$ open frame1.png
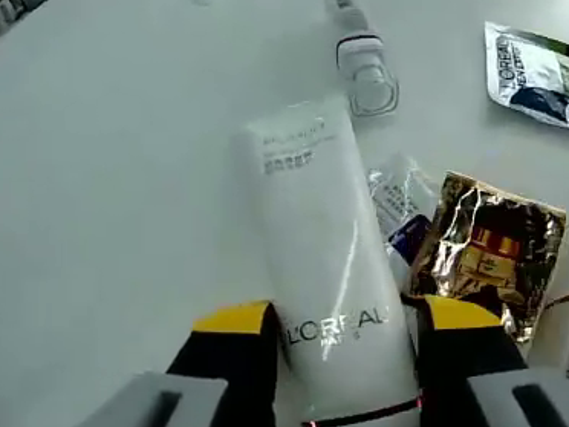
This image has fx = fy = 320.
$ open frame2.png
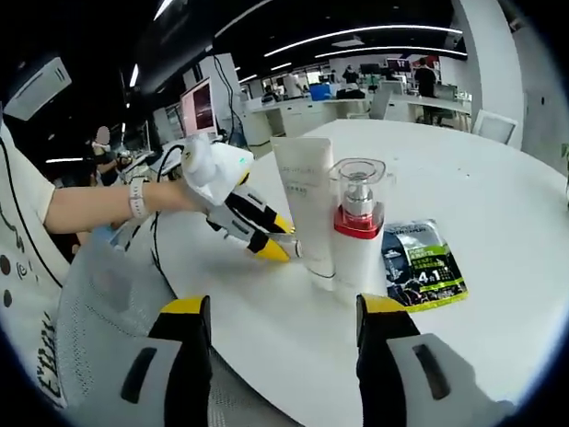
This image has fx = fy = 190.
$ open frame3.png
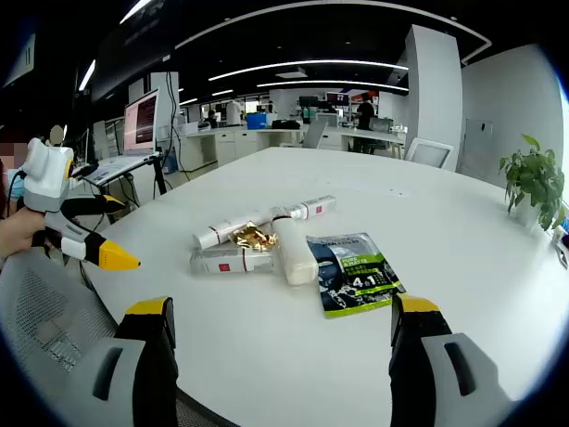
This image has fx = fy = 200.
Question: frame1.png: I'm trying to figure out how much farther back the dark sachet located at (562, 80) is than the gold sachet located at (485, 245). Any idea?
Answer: Behind the gold sachet located at (485, 245), at a greater camera distance, sits the dark sachet located at (562, 80), by 41 mm.

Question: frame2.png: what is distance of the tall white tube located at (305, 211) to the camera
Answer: The scene depth at the tall white tube located at (305, 211) is 174 mm.

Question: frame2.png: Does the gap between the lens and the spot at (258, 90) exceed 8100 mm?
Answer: No

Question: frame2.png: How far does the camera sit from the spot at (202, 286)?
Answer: The spot at (202, 286) is at a depth of 285 mm.

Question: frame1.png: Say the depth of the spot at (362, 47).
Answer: The spot at (362, 47) sits 164 mm from the camera.

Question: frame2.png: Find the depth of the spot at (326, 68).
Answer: The spot at (326, 68) lies at roughly 4346 mm from the camera.

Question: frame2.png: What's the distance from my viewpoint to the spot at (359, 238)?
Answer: The spot at (359, 238) appears at a camera distance of 139 mm.

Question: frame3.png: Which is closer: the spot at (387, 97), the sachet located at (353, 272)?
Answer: Looking at the spot at (387, 97) and the sachet located at (353, 272), the camera sits closer to the sachet located at (353, 272).

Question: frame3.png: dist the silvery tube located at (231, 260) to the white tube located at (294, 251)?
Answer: From the silvery tube located at (231, 260) to the white tube located at (294, 251) it is 88 mm.

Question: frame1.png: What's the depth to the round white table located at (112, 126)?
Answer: The round white table located at (112, 126) is at a depth of 210 mm.

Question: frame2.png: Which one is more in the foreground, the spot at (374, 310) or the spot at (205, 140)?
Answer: Between the spot at (205, 140) and the spot at (374, 310), the nearer to the camera turns out to be the spot at (374, 310).

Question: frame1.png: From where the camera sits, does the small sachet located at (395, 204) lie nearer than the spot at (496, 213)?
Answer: No

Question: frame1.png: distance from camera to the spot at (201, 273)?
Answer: The camera sees the spot at (201, 273) at a depth of 149 mm.

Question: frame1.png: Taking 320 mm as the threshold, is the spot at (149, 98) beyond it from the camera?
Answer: No

